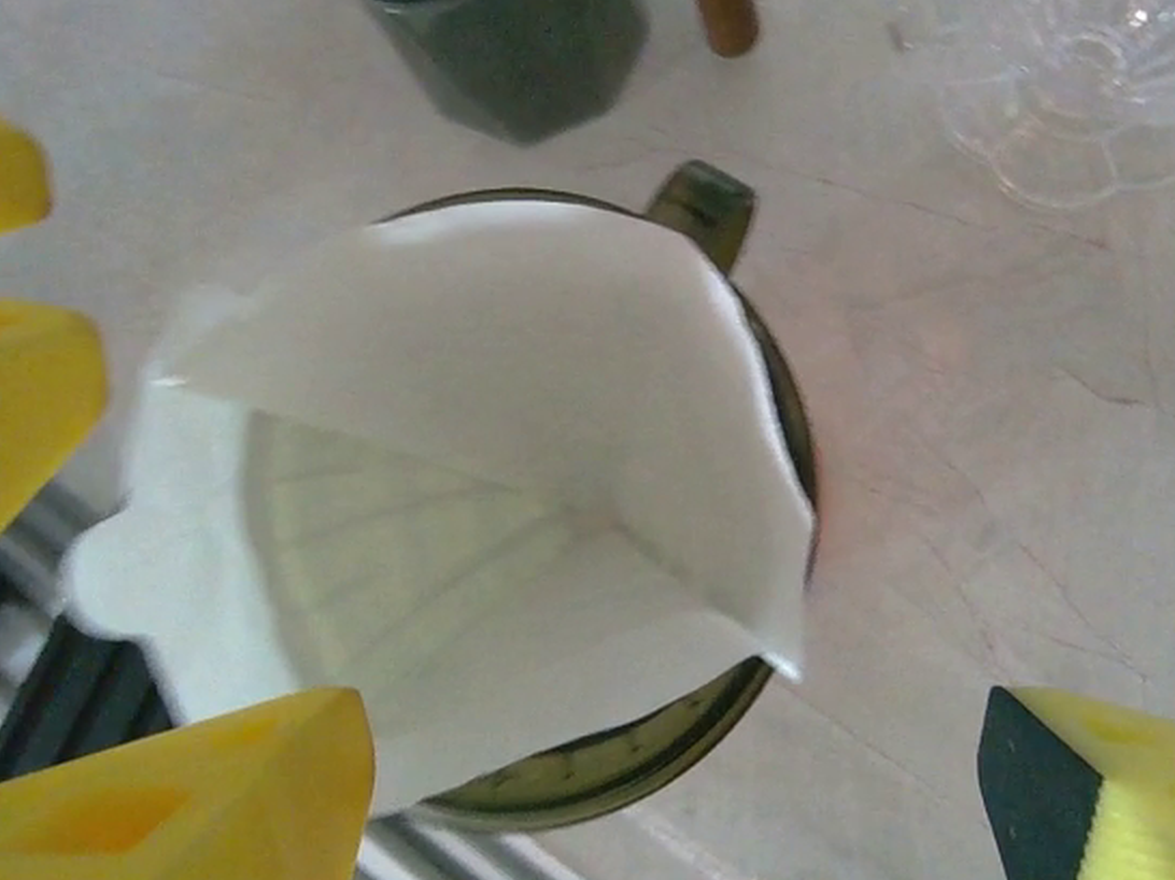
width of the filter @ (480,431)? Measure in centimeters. Around 10.7 centimeters.
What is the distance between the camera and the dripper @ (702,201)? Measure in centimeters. Around 15.1 centimeters.
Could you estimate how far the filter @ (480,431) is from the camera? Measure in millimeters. Around 168 millimeters.
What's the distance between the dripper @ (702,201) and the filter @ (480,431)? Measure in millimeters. Around 62 millimeters.
